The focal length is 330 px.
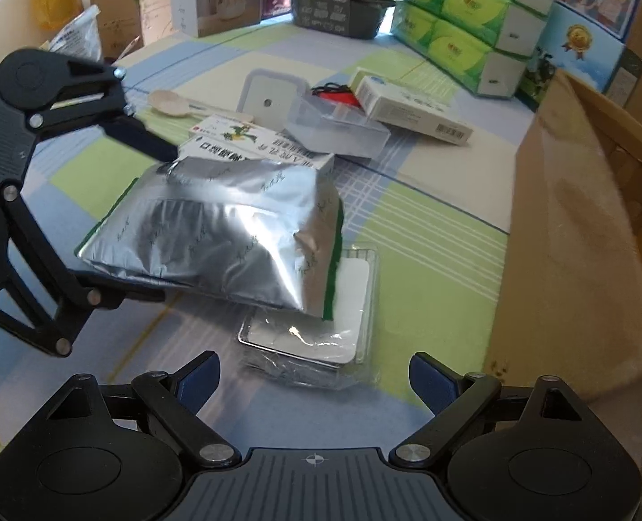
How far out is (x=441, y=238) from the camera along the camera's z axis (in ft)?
0.811

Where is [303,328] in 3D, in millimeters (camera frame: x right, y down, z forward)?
(-8, 32, 156)

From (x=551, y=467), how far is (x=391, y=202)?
237mm

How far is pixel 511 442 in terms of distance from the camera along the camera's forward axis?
0.174 ft

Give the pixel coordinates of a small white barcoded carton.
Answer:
(409, 105)

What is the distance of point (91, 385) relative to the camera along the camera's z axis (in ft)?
0.230

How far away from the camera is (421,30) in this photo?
45.4 cm

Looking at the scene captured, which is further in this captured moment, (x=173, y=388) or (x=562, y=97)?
(x=562, y=97)

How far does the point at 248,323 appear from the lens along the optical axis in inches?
6.31

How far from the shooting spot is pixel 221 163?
18.2 cm

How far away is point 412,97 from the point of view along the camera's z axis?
0.970ft

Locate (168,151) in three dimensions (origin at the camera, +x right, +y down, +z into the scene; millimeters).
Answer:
(-96, -70, 190)

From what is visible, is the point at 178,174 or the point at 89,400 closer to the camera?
the point at 89,400

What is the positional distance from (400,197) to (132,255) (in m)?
0.205

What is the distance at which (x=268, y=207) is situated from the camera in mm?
162

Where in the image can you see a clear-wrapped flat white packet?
[315,338]

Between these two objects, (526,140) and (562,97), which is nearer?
(562,97)

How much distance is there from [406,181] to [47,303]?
0.989ft

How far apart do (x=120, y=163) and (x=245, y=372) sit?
0.229 m

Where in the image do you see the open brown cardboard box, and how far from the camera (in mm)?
(584, 217), 123 mm
